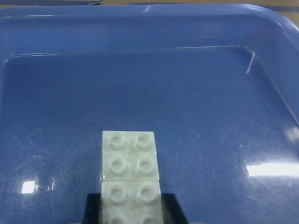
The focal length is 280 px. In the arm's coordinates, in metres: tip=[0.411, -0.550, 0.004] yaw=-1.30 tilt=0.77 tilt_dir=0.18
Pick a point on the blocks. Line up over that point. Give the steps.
Blocks: at (130, 158)
Where the gripper would land: (131, 213)
Error right in the picture ≈ -0.001 m
Error up in the picture ≈ 0.026 m
Picture right, in the arm's axes = (cos(yaw), sin(yaw)) = (cos(-1.30), sin(-1.30)) = (0.267, -0.964)
Picture up, in the arm's axes = (-sin(yaw), cos(yaw)) = (0.964, 0.267)
Move = error right × picture right + error up × picture up = -0.001 × (0.267, -0.964) + 0.026 × (0.964, 0.267) = (0.025, 0.008) m
Goal = tip + move = (0.411, -0.550) + (0.025, 0.008) = (0.436, -0.542) m
Length of the move = √(0.025² + 0.008²) = 0.026 m
Lined up already (within 0.02 m)? 0.026 ≥ 0.02, so no
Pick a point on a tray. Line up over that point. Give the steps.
Tray: at (35, 84)
Where the gripper would land: (131, 213)
Error right in the picture ≈ -0.068 m
Error up in the picture ≈ 0.095 m
Picture right, in the arm's axes = (cos(yaw), sin(yaw)) = (cos(-1.30), sin(-1.30)) = (0.267, -0.964)
Picture up, in the arm's axes = (-sin(yaw), cos(yaw)) = (0.964, 0.267)
Move = error right × picture right + error up × picture up = -0.068 × (0.267, -0.964) + 0.095 × (0.964, 0.267) = (0.073, 0.091) m
Goal = tip + move = (0.411, -0.550) + (0.073, 0.091) = (0.484, -0.459) m
Length of the move = √(0.073² + 0.091²) = 0.117 m
Lined up already (within 0.02 m)? 0.117 ≥ 0.02, so no
